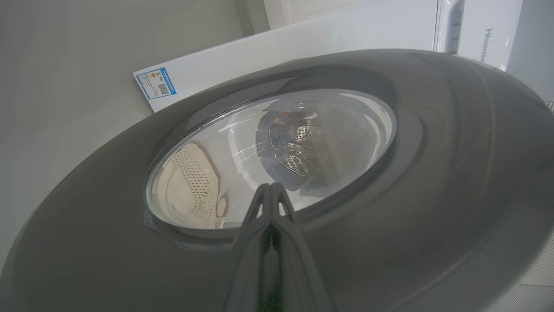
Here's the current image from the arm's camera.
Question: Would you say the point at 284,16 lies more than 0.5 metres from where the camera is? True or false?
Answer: false

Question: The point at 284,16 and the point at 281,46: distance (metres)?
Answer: around 0.060 metres

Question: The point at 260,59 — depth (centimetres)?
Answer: around 44.3 centimetres

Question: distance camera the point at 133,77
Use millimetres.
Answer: around 551 millimetres

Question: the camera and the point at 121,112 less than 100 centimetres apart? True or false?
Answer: true

